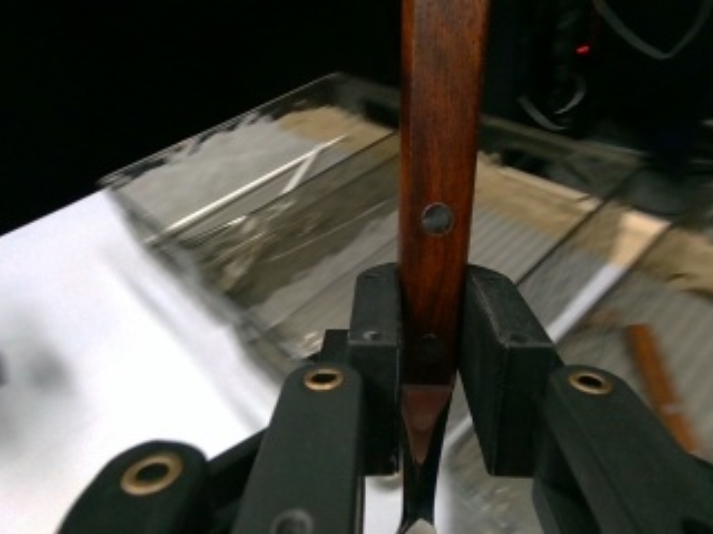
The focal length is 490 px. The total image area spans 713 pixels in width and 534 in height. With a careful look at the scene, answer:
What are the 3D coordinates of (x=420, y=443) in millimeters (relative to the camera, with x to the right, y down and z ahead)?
(12, 33, 90)

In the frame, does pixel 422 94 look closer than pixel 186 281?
Yes

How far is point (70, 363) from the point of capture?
0.366m

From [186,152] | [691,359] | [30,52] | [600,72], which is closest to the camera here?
[691,359]

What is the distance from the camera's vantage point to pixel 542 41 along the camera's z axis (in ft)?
4.713

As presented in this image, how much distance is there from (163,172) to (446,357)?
16.15 inches

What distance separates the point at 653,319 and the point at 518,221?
134 mm

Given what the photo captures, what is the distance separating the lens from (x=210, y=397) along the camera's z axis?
12.62 inches

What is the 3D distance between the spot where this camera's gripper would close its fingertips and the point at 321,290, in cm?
27.2

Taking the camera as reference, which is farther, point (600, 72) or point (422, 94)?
point (600, 72)

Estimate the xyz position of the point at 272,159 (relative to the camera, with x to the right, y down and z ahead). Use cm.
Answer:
(-8.7, -11.4, 51.5)

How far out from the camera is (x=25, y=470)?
304 mm

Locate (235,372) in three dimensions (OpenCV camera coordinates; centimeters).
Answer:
(-8.2, 7.2, 33.3)

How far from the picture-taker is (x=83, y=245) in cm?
48.2

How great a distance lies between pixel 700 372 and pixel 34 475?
404 mm

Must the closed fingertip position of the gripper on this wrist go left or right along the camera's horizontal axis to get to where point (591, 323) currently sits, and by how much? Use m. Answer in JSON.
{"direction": "right", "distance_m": 0.107}

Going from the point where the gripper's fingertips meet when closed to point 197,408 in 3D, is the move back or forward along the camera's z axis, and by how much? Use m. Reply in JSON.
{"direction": "forward", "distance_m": 0.205}

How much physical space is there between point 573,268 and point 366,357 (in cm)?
26.9

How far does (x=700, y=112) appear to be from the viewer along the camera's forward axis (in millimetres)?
1165

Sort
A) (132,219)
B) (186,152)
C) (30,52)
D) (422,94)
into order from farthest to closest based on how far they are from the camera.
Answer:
(30,52) > (186,152) > (132,219) > (422,94)

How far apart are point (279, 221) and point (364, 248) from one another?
7.9 cm

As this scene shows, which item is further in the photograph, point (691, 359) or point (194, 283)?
point (194, 283)

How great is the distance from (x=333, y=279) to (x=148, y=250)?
0.171 metres

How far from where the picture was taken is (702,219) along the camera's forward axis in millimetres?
299

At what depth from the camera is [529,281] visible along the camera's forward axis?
256mm

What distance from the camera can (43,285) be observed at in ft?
1.455

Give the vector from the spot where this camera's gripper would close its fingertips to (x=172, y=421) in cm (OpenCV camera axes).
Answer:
(-13.1, 9.2, 20.0)
